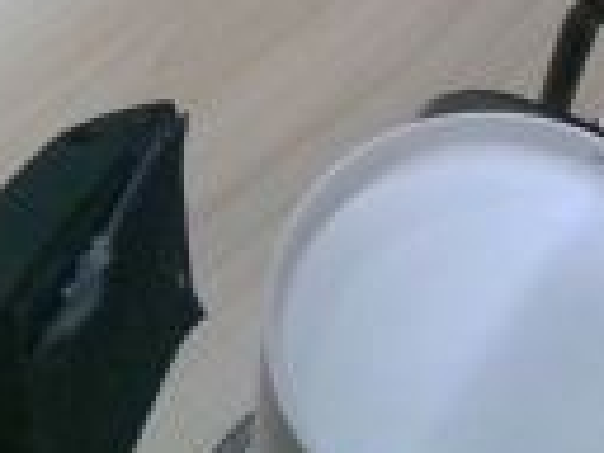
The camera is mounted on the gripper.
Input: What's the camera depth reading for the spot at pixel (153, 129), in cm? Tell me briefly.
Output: The camera is separated from the spot at pixel (153, 129) by 9 centimeters.
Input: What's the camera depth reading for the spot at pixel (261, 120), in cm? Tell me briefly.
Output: The camera is separated from the spot at pixel (261, 120) by 31 centimeters.
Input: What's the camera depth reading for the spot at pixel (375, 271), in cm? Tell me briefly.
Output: The camera is separated from the spot at pixel (375, 271) by 13 centimeters.
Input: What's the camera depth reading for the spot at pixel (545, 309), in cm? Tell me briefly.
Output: The camera is separated from the spot at pixel (545, 309) by 13 centimeters.
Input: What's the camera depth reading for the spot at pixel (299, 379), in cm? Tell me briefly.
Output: The camera is separated from the spot at pixel (299, 379) by 12 centimeters.
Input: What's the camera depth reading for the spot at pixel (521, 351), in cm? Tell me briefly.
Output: The camera is separated from the spot at pixel (521, 351) by 12 centimeters.
